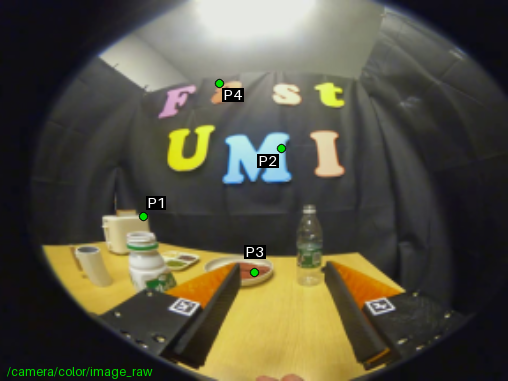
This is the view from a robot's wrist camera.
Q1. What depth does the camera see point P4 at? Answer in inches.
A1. 41

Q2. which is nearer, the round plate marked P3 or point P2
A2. round plate marked P3

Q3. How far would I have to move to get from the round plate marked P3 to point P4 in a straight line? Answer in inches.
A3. 53

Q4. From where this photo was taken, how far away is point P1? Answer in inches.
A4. 25

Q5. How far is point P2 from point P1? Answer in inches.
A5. 30

